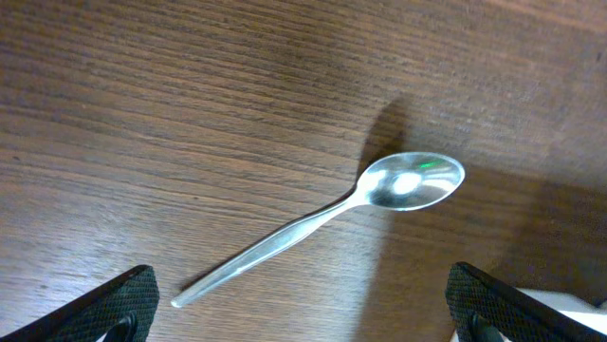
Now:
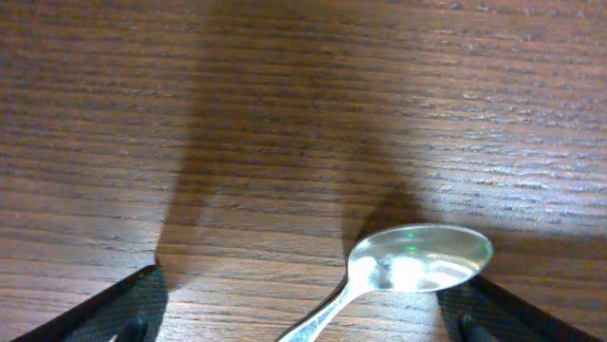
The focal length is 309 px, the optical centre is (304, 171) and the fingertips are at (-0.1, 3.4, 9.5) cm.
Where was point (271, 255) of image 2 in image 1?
[280, 162]
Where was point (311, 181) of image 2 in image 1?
[317, 107]
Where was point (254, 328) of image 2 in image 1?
[256, 223]
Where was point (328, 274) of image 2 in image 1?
[319, 181]
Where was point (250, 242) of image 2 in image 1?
[266, 150]
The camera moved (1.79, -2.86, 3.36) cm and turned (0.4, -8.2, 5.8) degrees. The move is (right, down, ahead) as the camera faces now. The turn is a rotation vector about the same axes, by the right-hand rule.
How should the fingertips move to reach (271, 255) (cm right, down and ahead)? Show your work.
In image 1: (280, 162)
Lens distortion: small
With the camera's turn undone = (280, 162) rotated by (-0.4, 8.2, -5.8) degrees = (324, 164)
Disparity in y = 164 - 255 = -91 px
Pixels from centre = 164 - 171 = -7 px
Depth = (focal length * move down - pixels from centre * move ahead) / disparity = (309 * (-2.86) - (-7) * 3.36) / (-91) = (-883.74 - (-23.52)) / (-91) = -860.22 / (-91) = 9.5 cm
Right of the camera = (x - centre x) * depth / focal length = (271 - 304) * 9.5 / 309 = -1.0 cm
Down from the camera = (y - centre y) * depth / focal length = (255 - 171) * 9.5 / 309 = 2.6 cm
Offset = (right, down, depth) - fingertips = (-1.0, 2.6, 9.5) - (-0.1, 3.4, 9.5) = (-0.9, -0.8, 0.0) cm
Between the fingers? yes
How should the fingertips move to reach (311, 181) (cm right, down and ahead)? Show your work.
In image 1: (317, 107)
Lens distortion: small
With the camera's turn undone = (317, 107) rotated by (-0.4, 8.2, -5.8) degrees = (355, 105)
Disparity in y = 105 - 181 = -76 px
Pixels from centre = 105 - 171 = -66 px
Depth = (focal length * move down - pixels from centre * move ahead) / disparity = (309 * (-2.86) - (-66) * 3.36) / (-76) = (-883.74 - (-221.76)) / (-76) = -661.98 / (-76) = 8.7 cm
Right of the camera = (x - centre x) * depth / focal length = (311 - 304) * 8.7 / 309 = 0.2 cm
Down from the camera = (y - centre y) * depth / focal length = (181 - 171) * 8.7 / 309 = 0.3 cm
Offset = (right, down, depth) - fingertips = (0.2, 0.3, 8.7) - (-0.1, 3.4, 9.5) = (0.3, -3.1, -0.8) cm
Between the fingers? no
